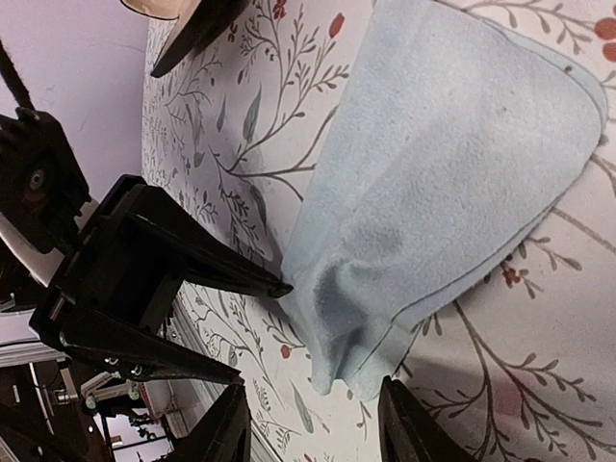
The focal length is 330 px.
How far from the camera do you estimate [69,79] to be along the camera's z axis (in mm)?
487

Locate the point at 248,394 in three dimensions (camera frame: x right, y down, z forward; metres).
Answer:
(-0.045, 0.121, 0.218)

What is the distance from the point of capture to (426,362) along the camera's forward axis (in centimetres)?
8.6

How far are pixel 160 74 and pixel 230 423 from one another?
25.3 centimetres

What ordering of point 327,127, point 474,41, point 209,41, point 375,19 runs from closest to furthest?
point 474,41, point 375,19, point 327,127, point 209,41

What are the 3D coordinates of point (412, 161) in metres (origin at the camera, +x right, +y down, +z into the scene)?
(0.027, -0.018, 0.082)

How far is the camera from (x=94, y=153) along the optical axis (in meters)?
0.565

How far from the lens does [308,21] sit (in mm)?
112

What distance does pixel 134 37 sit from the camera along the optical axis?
529 millimetres

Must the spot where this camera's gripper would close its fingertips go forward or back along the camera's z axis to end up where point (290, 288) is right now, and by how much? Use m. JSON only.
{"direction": "forward", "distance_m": 0.047}

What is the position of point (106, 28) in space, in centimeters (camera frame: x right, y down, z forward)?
(-41.0, -40.4, 48.9)

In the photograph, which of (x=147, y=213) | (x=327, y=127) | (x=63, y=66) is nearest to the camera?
(x=327, y=127)

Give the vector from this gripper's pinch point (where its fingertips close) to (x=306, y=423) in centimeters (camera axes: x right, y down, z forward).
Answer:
(-0.3, 5.0, 5.8)

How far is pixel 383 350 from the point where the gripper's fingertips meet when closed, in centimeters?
2.7

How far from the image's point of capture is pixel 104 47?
0.503 m

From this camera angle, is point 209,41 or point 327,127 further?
point 209,41

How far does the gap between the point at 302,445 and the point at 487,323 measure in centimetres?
14.1

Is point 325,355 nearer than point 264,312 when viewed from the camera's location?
Yes

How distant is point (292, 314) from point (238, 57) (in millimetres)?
142

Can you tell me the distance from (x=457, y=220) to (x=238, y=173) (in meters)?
0.134

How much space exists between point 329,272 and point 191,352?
6.5 cm

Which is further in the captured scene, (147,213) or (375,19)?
(147,213)

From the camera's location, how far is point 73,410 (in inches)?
28.36

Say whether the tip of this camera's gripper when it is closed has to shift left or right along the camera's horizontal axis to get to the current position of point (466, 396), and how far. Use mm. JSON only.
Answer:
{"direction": "right", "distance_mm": 41}

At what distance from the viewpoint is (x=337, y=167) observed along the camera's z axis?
107mm

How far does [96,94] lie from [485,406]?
735mm

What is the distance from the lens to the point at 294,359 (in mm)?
152
